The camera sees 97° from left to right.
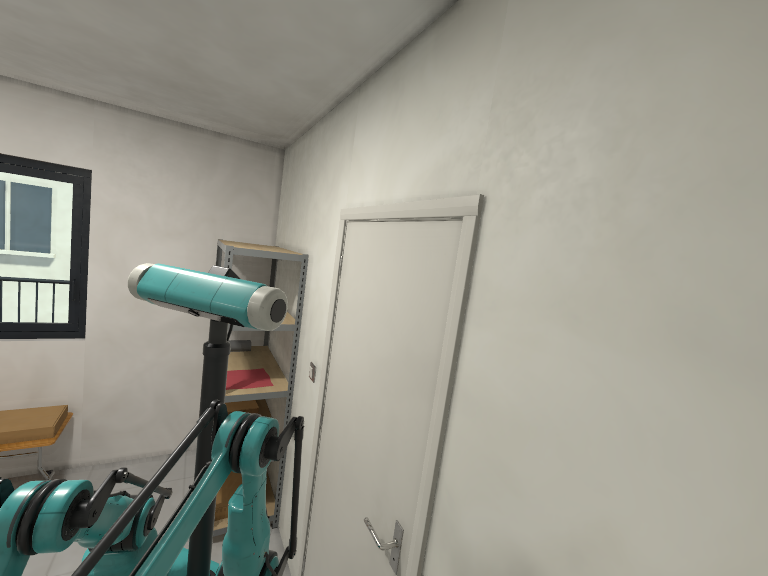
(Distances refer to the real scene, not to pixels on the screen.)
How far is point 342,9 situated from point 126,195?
2150mm

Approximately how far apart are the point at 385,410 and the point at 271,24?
1.377 metres

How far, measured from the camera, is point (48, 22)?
134.4 cm

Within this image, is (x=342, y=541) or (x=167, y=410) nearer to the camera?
(x=342, y=541)

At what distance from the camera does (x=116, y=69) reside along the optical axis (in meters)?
1.696

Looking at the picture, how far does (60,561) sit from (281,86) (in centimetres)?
275.3

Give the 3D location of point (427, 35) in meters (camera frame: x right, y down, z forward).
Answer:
(0.137, -0.794, 1.059)

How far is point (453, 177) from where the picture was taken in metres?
0.905

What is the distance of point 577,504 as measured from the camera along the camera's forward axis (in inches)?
22.40

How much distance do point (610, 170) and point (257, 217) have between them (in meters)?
2.679

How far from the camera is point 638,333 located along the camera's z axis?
50.8 cm

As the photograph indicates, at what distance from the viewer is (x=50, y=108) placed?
2.115 meters

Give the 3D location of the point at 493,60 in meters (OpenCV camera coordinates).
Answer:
(0.262, -0.543, 0.805)

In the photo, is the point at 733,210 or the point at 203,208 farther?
the point at 203,208

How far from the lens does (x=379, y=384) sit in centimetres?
118.3

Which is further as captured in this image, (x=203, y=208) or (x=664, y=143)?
(x=203, y=208)

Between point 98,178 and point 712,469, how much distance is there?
3143 mm

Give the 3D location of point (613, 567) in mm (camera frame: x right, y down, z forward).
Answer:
(352, 428, 516)

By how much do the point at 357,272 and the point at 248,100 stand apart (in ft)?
4.097

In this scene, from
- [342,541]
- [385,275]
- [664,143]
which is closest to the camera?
[664,143]

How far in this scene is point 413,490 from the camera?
0.972 m

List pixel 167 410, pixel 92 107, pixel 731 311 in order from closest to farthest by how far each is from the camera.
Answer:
pixel 731 311, pixel 92 107, pixel 167 410

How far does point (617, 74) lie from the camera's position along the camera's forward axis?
558 mm
